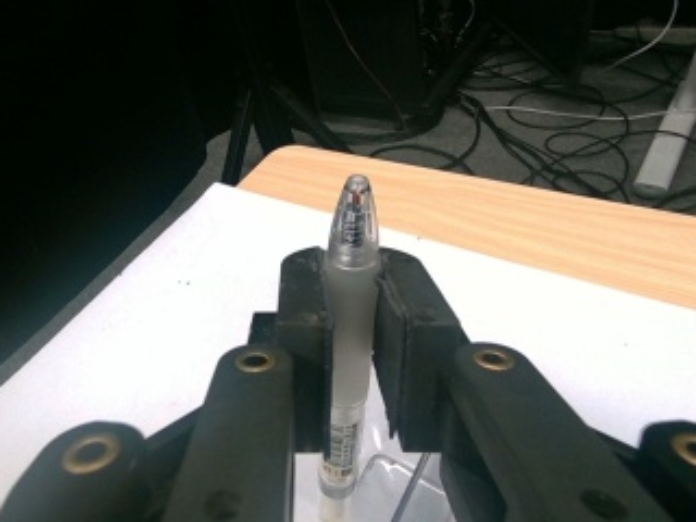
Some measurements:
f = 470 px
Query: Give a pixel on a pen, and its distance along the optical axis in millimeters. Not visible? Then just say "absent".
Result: (351, 316), 96 mm
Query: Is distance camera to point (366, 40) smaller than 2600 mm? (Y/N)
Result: Y
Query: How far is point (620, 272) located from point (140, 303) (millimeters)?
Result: Straight line: 323 mm.
